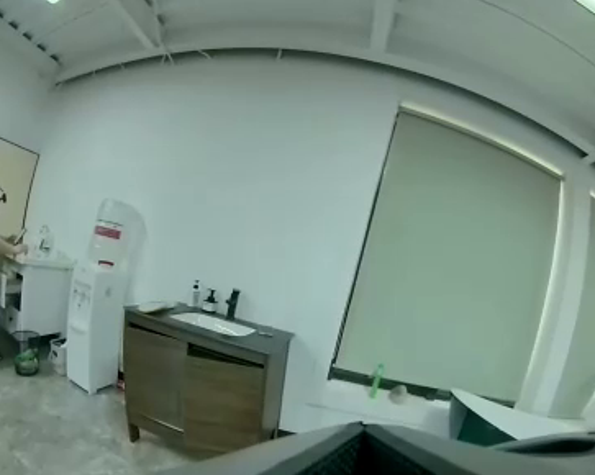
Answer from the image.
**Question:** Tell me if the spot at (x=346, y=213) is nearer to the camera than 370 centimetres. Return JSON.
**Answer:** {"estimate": true}

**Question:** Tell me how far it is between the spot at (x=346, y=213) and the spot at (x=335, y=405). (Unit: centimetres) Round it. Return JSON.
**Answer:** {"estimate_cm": 122}

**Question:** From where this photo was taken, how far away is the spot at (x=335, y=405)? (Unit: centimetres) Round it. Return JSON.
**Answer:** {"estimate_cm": 129}

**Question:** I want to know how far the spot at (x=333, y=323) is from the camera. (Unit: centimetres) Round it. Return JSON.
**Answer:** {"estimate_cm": 141}

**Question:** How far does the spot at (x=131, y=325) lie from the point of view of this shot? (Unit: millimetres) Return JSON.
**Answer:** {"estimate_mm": 1129}

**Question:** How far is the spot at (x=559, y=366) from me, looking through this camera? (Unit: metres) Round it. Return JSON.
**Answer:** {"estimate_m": 1.01}

